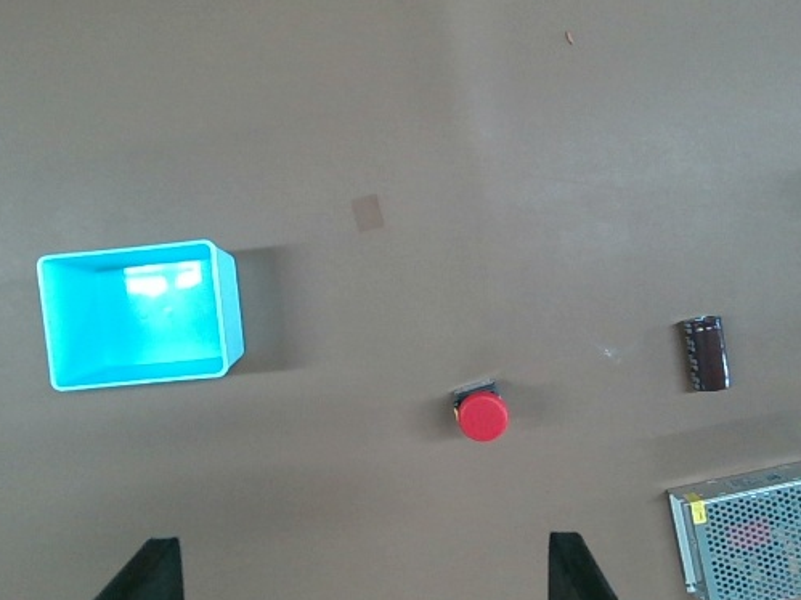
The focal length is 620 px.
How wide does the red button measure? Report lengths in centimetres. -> Looks like 4.0 centimeters.
